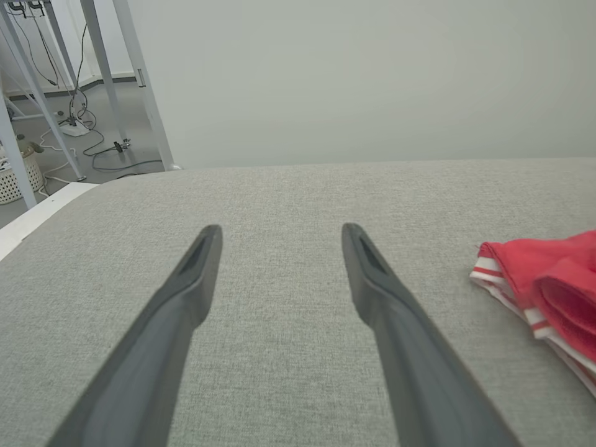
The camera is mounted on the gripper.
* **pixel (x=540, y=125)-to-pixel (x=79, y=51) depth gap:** 158.8 cm.
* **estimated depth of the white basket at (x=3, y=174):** 101.7 cm.
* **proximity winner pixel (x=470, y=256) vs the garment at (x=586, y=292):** The garment at (x=586, y=292).
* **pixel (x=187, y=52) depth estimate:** 53.3 cm.
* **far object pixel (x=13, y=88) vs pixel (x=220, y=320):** Pixel (x=13, y=88).
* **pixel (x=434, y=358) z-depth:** 6.8 cm.
